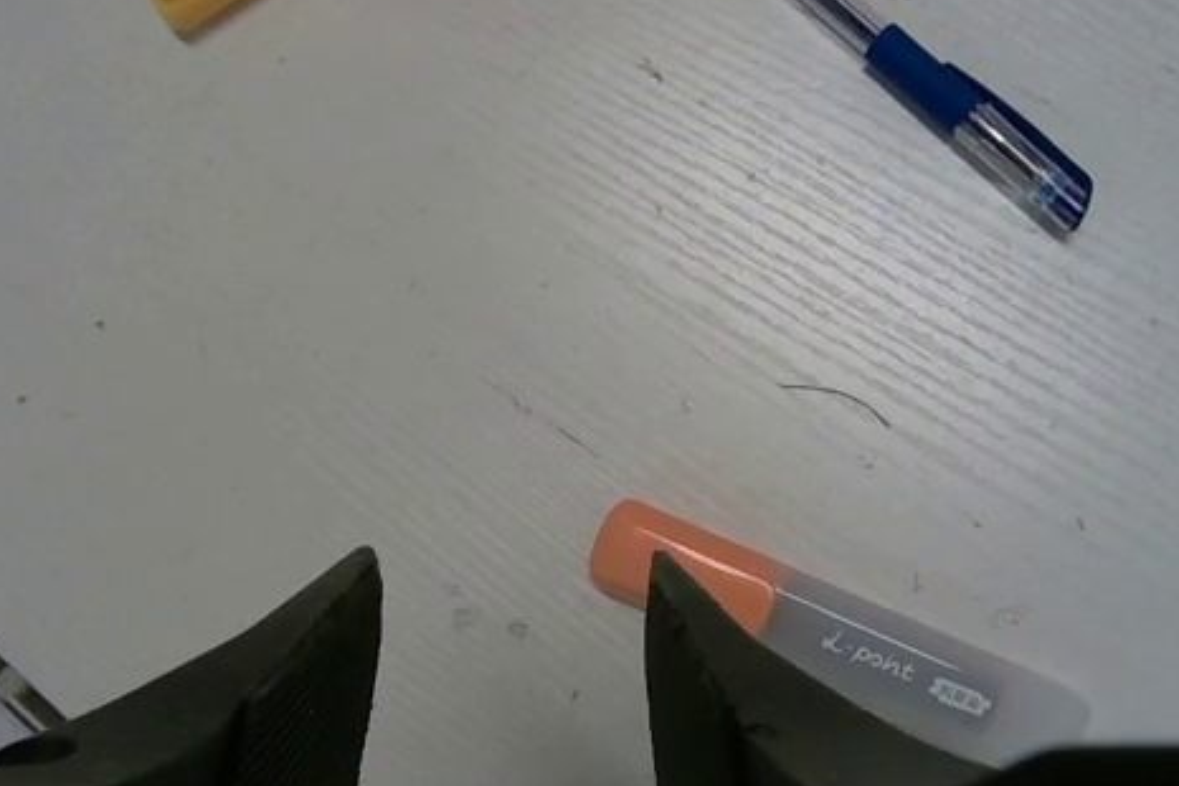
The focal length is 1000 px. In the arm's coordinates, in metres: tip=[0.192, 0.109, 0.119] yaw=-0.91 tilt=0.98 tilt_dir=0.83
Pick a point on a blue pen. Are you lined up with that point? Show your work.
Blue pen: at (1012, 153)
Going straight down, the gripper lands at: (623, 558)
Offset right in the picture ~ 0.091 m
Offset up in the picture ~ 0.096 m
Picture right, in the arm's axes = (cos(yaw), sin(yaw)) = (cos(-0.91), sin(-0.91)) = (0.614, -0.790)
Picture up, in the arm's axes = (-sin(yaw), cos(yaw)) = (0.790, 0.614)
Move = offset right * picture right + offset up * picture up = 0.091 * (0.614, -0.790) + 0.096 * (0.790, 0.614) = (0.132, -0.013) m
Target = tip + move = (0.192, 0.109) + (0.132, -0.013) = (0.324, 0.096) m
Distance to move = sqrt(0.132**2 + (-0.013)**2) = 0.133 m
Lined up (within 0.02 m)? 0.133 >= 0.02, so no
